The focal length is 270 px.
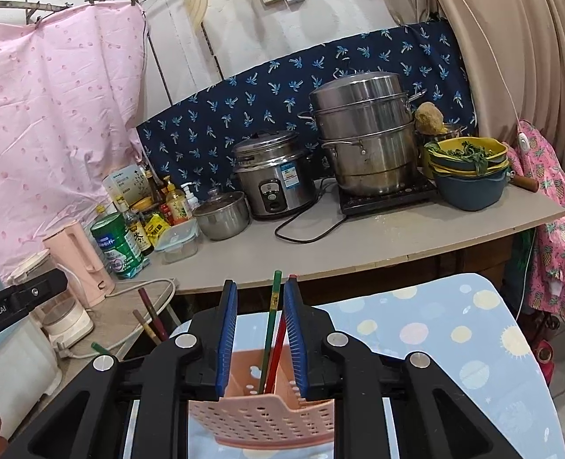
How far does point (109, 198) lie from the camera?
97.5cm

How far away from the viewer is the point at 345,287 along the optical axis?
606 mm

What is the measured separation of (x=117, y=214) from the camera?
77.7 cm

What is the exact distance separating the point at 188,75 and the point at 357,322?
1199mm

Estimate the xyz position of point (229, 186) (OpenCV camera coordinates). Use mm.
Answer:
(-242, -195, 1216)

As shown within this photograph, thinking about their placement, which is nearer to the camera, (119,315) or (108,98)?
(119,315)

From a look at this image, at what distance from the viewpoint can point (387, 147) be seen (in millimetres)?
639

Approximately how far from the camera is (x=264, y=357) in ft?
0.881

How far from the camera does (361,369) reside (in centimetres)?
6.6

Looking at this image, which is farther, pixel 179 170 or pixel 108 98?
pixel 179 170

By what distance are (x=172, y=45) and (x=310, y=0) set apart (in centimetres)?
66.7

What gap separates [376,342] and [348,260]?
218 millimetres

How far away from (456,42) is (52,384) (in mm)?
1565

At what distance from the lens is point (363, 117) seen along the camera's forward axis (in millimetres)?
616

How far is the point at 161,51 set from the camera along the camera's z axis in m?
1.005

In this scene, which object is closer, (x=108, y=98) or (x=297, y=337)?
(x=297, y=337)

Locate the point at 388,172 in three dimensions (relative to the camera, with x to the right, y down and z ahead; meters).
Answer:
(0.282, -0.149, 0.673)

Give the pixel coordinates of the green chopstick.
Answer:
(272, 322)
